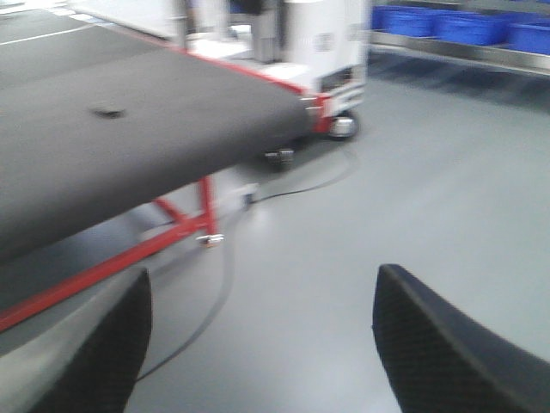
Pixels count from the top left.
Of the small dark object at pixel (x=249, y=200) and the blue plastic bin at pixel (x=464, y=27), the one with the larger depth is the blue plastic bin.
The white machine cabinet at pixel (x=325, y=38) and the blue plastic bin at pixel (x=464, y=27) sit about one hundred thirty-four centimetres from each other.
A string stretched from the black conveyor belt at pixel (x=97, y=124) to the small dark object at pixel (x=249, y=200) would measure one hundred twenty-one centimetres.
